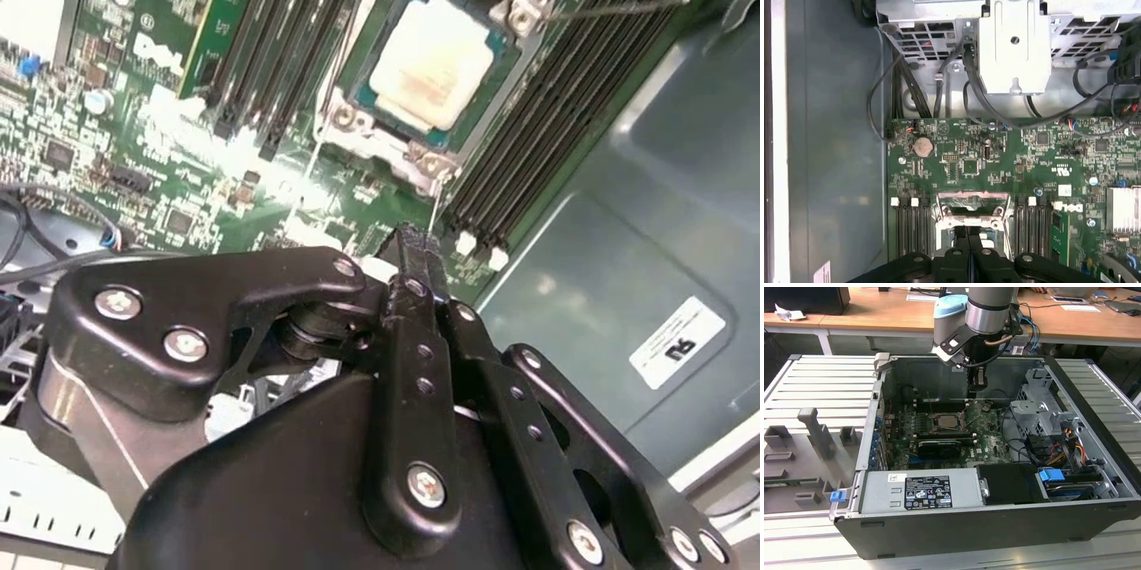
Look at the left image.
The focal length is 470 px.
Give me the range from the camera to the cpu seen at (434, 65). Give it in cm. A rough figure will do. Tell me briefly.
Answer: Around 20 centimetres.
Which one is farther, camera-wise: the point at (114, 169) or the point at (398, 263)? Answer in a sentence.
Answer: I'd go with the point at (114, 169).
distance camera the point at (159, 339)
Give it in cm. A rough figure will do. Tell me briefly.
Answer: Maybe 7 centimetres.
